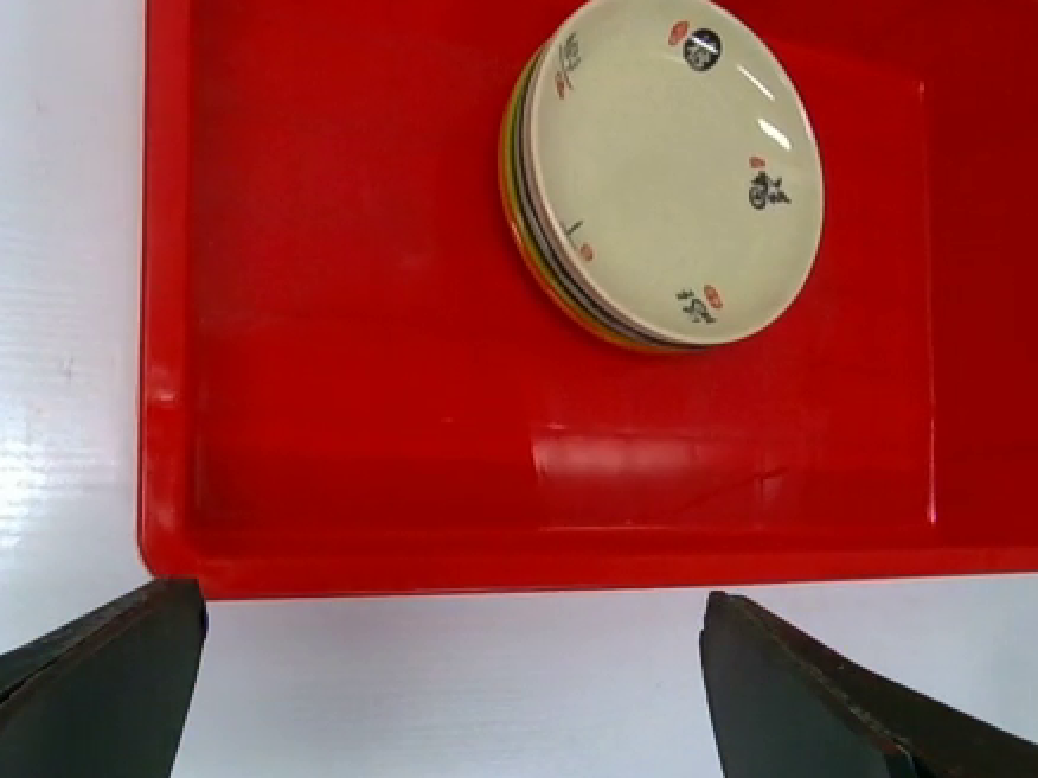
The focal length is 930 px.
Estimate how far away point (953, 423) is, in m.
0.50
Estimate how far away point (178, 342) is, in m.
0.28
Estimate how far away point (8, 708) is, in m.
0.09
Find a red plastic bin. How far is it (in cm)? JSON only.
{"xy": [375, 416], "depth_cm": 37.8}
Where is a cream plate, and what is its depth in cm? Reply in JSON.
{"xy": [676, 183], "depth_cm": 40.8}
